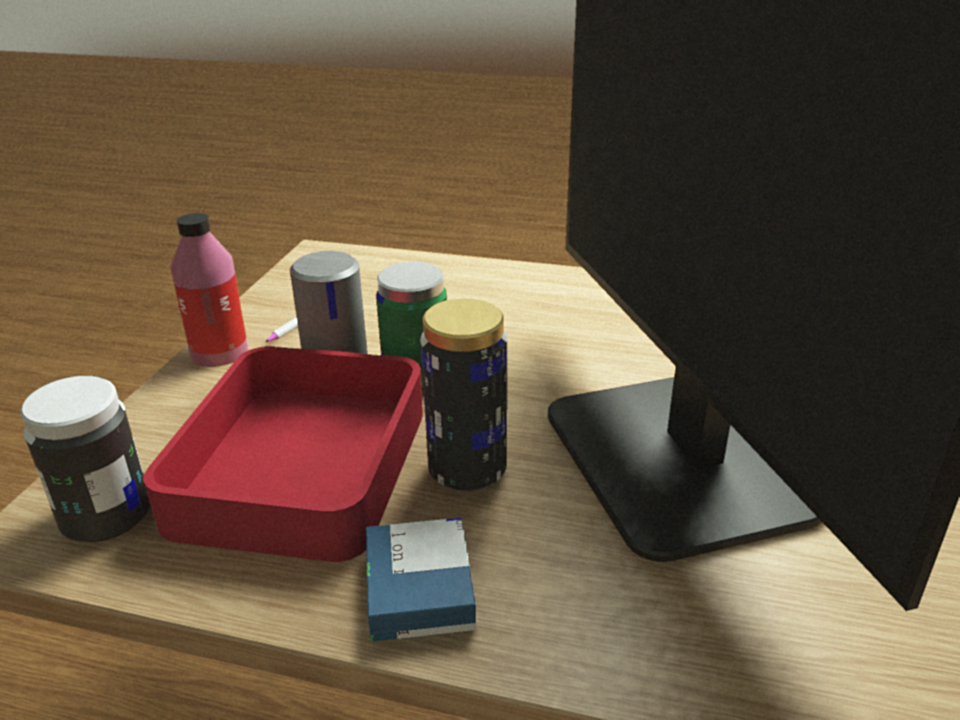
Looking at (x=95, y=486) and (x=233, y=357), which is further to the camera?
(x=233, y=357)

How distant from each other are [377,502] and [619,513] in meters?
0.19

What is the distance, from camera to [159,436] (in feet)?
2.51

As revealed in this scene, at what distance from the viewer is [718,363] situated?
61.9 centimetres

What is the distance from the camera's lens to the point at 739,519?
647 millimetres

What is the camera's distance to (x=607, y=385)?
2.719 feet

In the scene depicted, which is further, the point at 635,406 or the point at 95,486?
the point at 635,406

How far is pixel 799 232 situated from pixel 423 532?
332 millimetres

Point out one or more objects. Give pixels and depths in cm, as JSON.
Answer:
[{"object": "bin", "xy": [289, 453], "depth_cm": 73.7}, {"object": "can", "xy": [329, 302], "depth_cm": 78.0}]

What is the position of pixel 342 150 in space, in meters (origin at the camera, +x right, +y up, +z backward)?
(-0.623, 0.949, -3.777)

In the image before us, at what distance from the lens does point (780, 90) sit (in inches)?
19.62

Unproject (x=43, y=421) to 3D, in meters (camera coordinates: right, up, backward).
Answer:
(-0.309, -0.043, -0.590)

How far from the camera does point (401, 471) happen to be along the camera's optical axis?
0.72 meters

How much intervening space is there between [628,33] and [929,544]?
445mm

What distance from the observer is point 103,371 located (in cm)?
218.9

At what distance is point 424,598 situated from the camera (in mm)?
563

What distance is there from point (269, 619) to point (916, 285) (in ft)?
1.50

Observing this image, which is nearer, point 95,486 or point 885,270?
point 885,270
